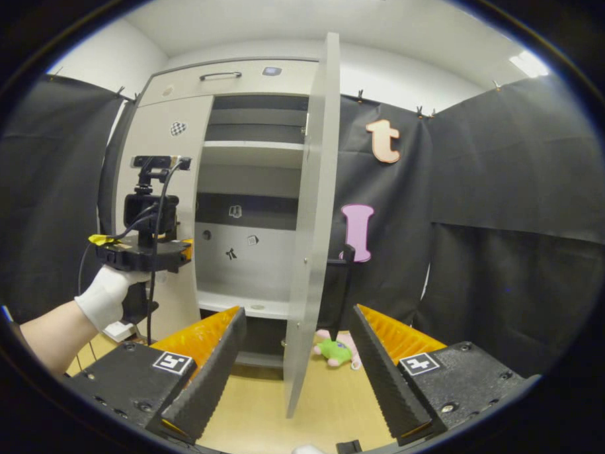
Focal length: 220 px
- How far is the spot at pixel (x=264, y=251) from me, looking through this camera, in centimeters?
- around 81.6 centimeters
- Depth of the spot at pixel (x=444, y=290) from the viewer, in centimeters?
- around 89.2 centimeters
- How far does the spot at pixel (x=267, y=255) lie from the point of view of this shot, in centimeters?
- around 81.7 centimeters
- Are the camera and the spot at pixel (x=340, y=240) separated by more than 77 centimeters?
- yes
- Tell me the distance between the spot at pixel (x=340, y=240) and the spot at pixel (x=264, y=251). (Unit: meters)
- around 0.390 meters
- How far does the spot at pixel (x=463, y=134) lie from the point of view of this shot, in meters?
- around 0.751 meters
